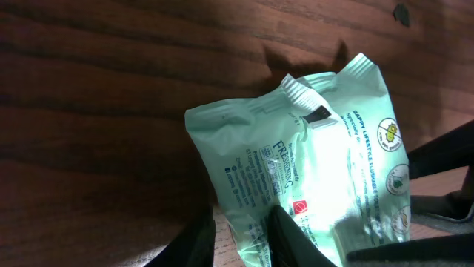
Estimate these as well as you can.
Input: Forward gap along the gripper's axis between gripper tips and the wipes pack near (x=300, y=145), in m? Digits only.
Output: 0.008
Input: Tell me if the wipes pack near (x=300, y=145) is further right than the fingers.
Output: yes
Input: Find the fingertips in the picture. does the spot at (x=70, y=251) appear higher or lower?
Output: lower
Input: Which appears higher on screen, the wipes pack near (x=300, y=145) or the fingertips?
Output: the wipes pack near (x=300, y=145)
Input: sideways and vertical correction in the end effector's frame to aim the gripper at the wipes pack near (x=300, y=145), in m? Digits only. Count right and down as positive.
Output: 0.024, -0.029
